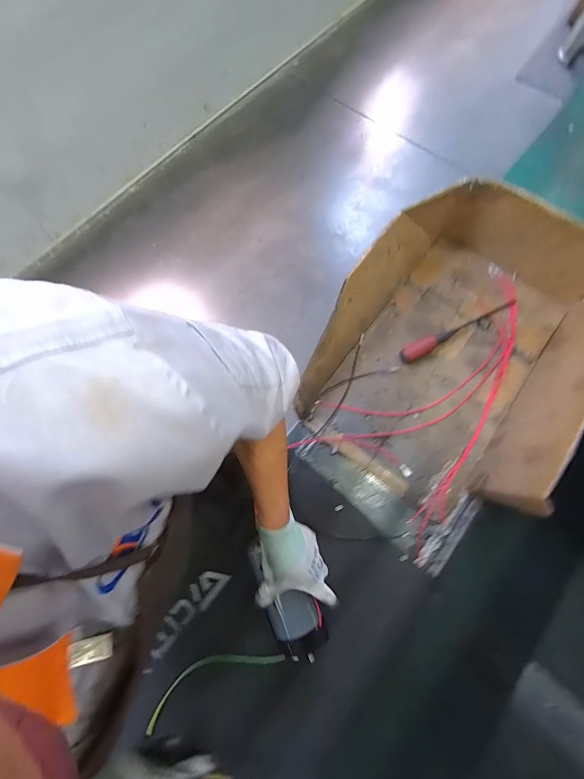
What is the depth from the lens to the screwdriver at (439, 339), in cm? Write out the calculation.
Edges: (399, 359), (515, 301)
True span parallel to the image plane ≈ 25.9 cm
Span in pixels = √((515 - 399)² + (359 - 301)²) = 130 px
Focal length ≈ 350 px
Depth = focal length · true span / span in pixels = 350 · 25.9 / 130 = 69.7 cm
